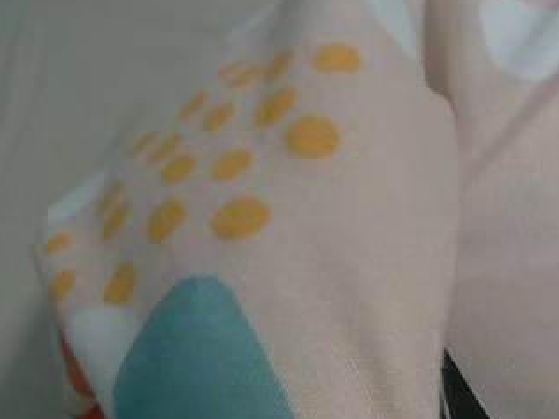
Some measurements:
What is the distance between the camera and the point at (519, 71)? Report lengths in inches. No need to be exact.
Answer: 5 inches
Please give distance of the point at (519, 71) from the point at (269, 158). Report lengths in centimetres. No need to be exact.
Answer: 6 centimetres
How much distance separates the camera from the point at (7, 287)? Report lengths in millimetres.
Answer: 539 millimetres
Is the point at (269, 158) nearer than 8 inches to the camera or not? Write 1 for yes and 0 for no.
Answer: 1
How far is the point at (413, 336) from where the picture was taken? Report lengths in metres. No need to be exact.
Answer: 0.07 metres
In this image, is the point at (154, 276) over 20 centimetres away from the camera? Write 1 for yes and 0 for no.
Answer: 0
